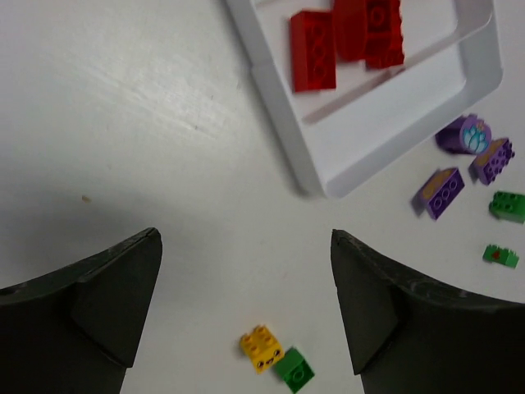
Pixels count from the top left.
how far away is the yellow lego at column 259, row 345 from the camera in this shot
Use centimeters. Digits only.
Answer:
31.3
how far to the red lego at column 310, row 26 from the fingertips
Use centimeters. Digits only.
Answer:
20.6
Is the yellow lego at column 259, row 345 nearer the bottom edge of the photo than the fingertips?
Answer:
yes
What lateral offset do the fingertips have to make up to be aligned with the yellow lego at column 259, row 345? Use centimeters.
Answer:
0.8 to the right
